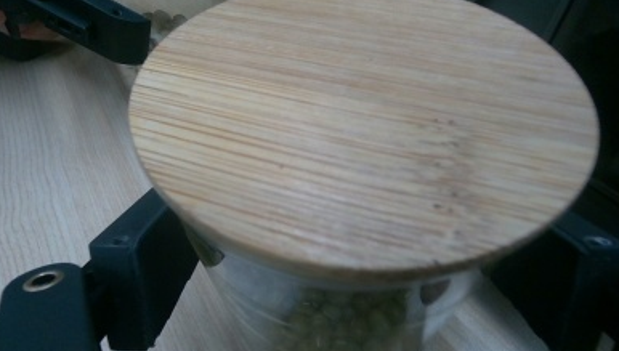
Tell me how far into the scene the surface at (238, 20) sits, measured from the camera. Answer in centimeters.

about 6.3cm

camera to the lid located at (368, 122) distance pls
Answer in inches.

about 1.8in

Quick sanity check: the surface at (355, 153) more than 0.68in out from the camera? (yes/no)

yes

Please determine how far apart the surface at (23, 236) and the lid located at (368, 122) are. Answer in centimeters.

about 17.8cm

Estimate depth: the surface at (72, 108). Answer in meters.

about 0.213m

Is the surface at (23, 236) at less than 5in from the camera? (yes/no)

no

